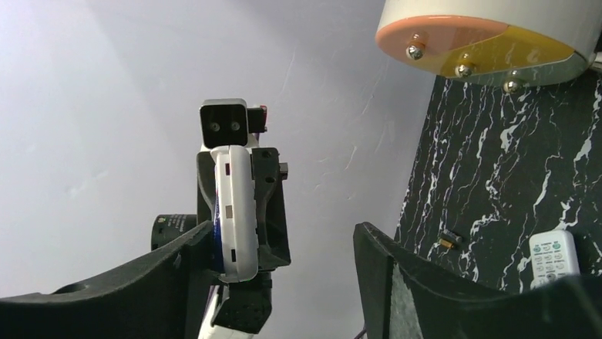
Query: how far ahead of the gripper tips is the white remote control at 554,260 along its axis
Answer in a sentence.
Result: For the fingertips to be even with the white remote control at 554,260, the arm must advance 9.7 cm.
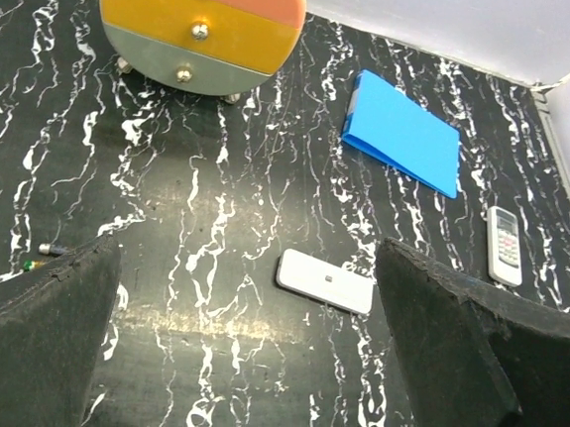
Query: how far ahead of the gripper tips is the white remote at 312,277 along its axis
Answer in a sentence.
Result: For the fingertips to be even with the white remote at 312,277, the arm must advance 18.3 cm.
